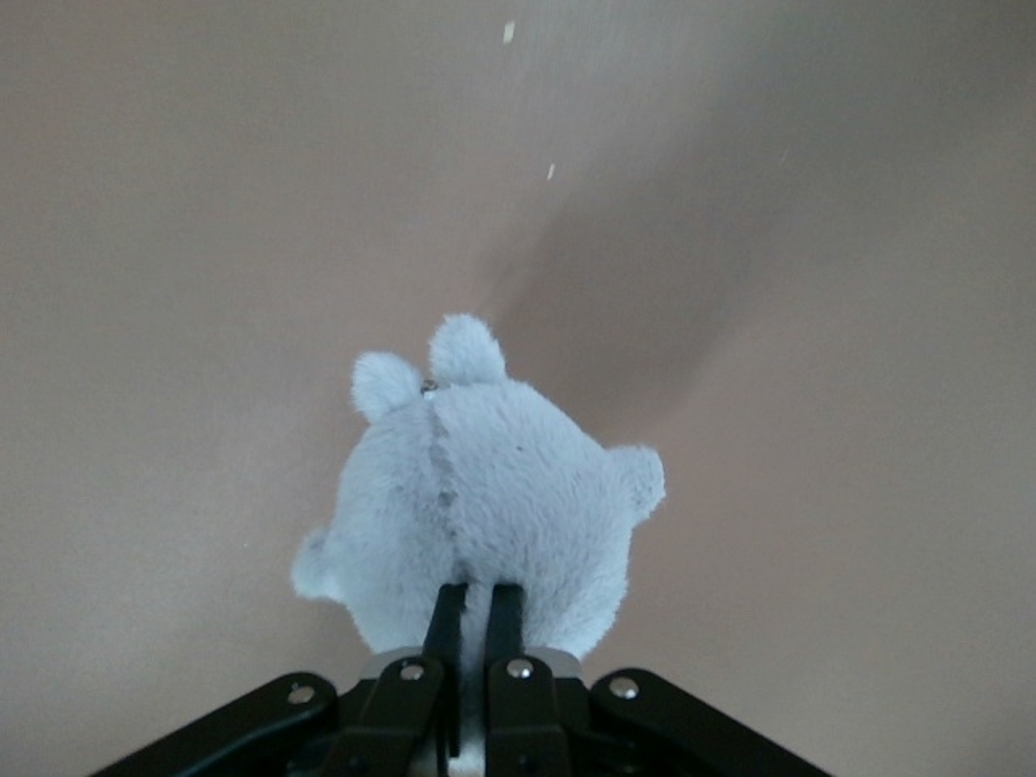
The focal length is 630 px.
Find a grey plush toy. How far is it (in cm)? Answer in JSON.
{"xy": [476, 486], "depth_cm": 15.3}
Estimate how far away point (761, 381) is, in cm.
29.5
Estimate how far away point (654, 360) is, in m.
0.292
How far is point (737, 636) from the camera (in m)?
0.329
